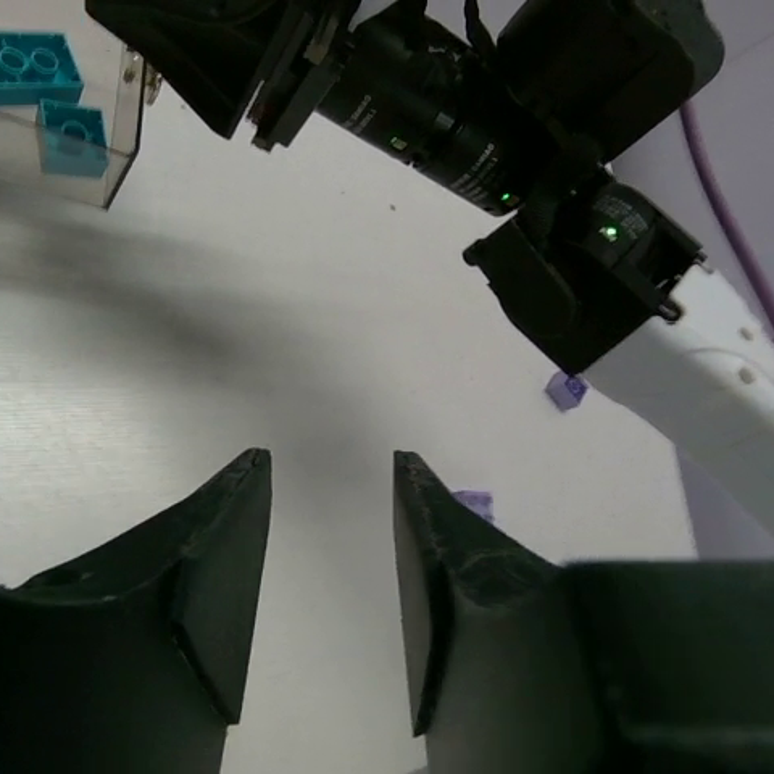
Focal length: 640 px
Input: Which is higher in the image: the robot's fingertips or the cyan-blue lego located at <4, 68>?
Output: the cyan-blue lego located at <4, 68>
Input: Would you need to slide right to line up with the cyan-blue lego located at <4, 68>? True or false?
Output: false
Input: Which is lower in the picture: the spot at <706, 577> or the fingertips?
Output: the spot at <706, 577>
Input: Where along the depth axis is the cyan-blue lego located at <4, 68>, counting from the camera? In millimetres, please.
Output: 325
